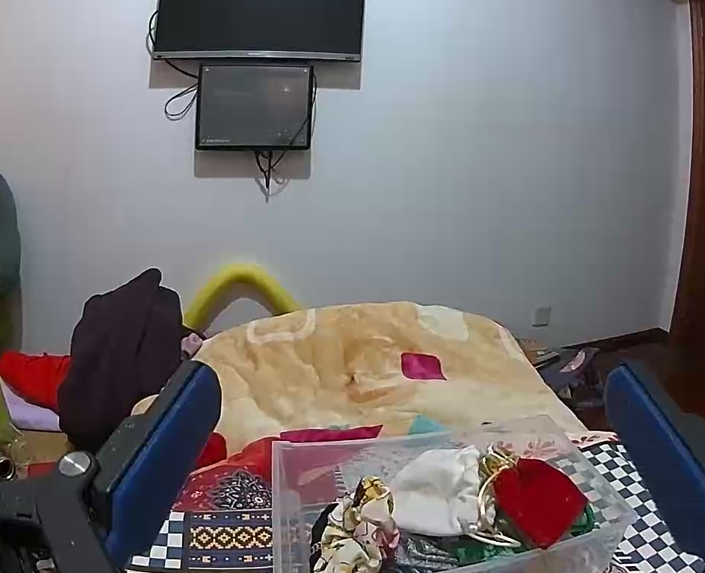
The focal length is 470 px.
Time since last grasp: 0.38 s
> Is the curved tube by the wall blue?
No, it's yellow.
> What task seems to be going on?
Sorting small cloth items in a bin
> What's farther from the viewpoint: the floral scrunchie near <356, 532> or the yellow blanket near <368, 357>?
The yellow blanket.
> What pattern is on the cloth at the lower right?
Black and white checks
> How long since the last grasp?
0.38 s
